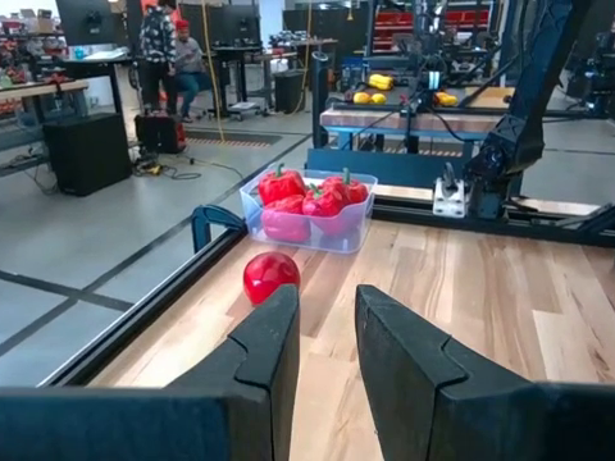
Question: How far away does the spot at pixel 51,124 sit from the point where this was shot? Reply in plain English.
Answer: That's 3.16m.

Question: How far away does the spot at pixel 94,282 sit from the point where this was shot? Reply in plain English.
Answer: That's 2.12m.

Question: How far away does the spot at pixel 124,293 sit from the point where this was shot? Reply in plain English.
Answer: That's 2.01m.

Question: How far away does the spot at pixel 91,103 sit from the point where this was shot? Reply in plain English.
Answer: That's 3.62m.

Question: How far away does the spot at pixel 411,382 sit from the point where this was shot? Reply in plain English.
Answer: That's 0.07m.

